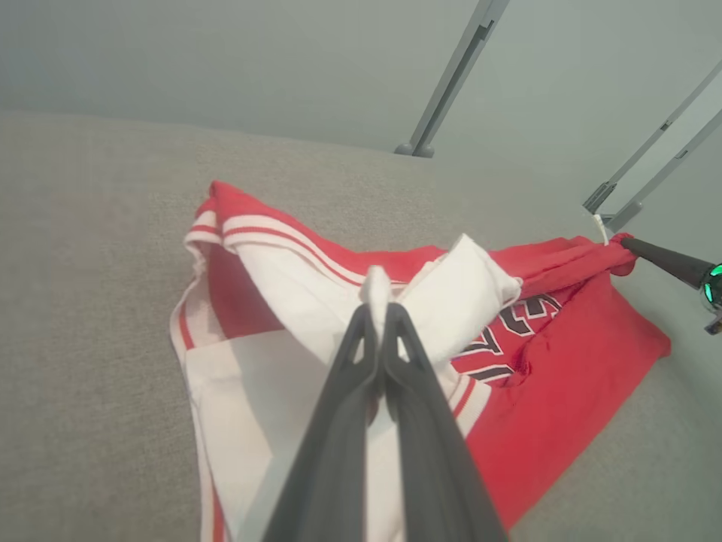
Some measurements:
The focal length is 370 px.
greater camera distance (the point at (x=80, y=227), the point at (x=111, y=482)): The point at (x=80, y=227).
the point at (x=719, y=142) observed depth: 99 cm.
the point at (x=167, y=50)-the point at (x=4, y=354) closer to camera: The point at (x=4, y=354).
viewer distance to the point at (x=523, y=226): 46 cm.
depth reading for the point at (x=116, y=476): 13 cm.
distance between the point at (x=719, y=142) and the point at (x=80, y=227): 148 cm.
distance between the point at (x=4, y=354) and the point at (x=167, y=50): 50 cm.
